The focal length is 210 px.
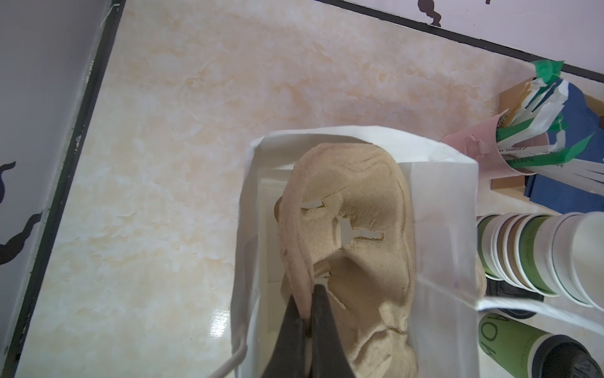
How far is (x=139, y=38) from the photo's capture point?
35.5 cm

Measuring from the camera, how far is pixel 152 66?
0.353 metres

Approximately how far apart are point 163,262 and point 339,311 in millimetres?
316

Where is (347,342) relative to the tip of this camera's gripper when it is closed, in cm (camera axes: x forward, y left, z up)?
(0.9, -2.1, -2.4)

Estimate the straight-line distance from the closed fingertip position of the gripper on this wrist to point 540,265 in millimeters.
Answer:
283

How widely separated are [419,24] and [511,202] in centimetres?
40.0

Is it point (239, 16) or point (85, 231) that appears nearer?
point (85, 231)

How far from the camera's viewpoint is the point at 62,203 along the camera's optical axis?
1.039 ft

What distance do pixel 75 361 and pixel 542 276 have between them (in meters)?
0.592

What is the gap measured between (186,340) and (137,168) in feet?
0.841

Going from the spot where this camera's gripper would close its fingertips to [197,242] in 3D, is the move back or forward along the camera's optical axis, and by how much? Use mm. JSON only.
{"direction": "forward", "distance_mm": 237}

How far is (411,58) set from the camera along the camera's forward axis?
17.00 inches

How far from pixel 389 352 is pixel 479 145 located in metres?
0.327

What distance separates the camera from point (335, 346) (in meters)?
0.063

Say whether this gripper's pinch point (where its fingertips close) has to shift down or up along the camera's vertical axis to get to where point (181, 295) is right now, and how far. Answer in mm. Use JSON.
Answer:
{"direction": "down", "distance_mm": 111}

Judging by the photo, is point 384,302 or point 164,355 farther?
point 164,355

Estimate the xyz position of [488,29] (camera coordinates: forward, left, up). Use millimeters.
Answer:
(476, -416, 321)

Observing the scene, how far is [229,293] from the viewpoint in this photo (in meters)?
0.332

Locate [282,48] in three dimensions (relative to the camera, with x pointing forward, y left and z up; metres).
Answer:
(0.391, 0.040, 0.231)

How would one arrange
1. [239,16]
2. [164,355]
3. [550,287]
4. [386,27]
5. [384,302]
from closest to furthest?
[384,302] → [550,287] → [164,355] → [239,16] → [386,27]

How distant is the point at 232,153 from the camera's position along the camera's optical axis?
356 mm

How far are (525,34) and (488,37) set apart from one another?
0.071 meters

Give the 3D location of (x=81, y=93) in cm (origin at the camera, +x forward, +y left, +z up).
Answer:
(36.6, 38.6, 14.2)

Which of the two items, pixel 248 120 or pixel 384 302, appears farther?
pixel 248 120

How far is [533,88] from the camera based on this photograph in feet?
0.743

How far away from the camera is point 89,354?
296 mm

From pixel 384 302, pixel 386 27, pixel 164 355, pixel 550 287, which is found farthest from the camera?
pixel 386 27
